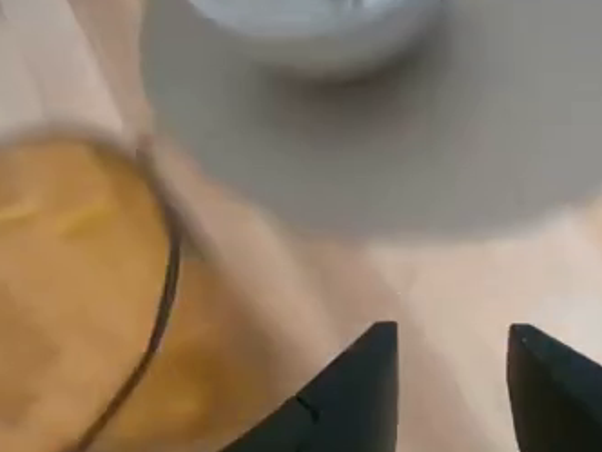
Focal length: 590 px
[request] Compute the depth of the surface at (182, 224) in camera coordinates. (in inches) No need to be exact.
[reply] 13 in
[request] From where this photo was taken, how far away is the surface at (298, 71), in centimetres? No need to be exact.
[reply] 30 cm
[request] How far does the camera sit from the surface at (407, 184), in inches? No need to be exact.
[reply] 12 in
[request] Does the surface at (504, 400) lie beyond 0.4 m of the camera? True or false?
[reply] false
